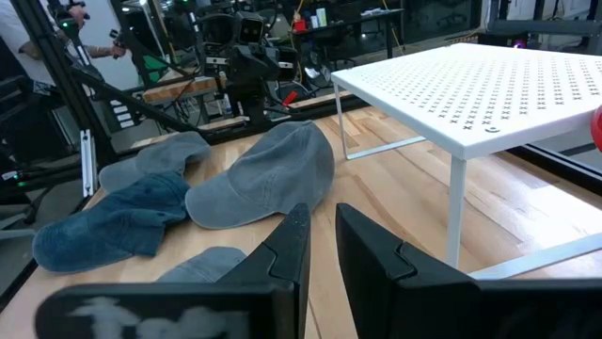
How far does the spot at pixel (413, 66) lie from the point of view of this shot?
41.6 centimeters.
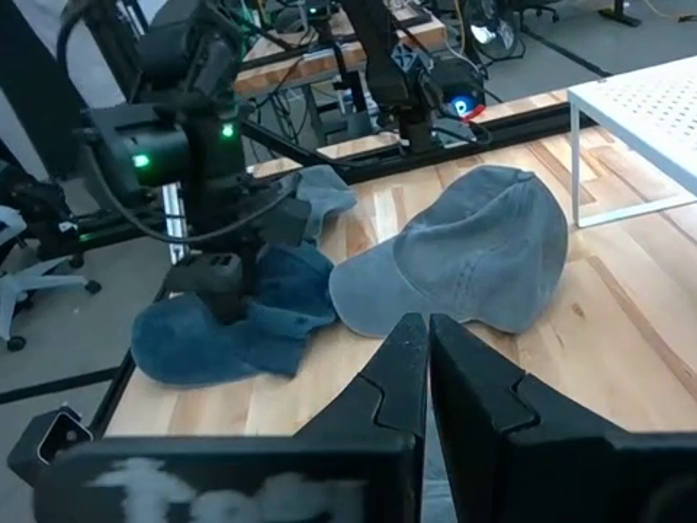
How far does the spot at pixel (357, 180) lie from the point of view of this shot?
74.1 centimeters.
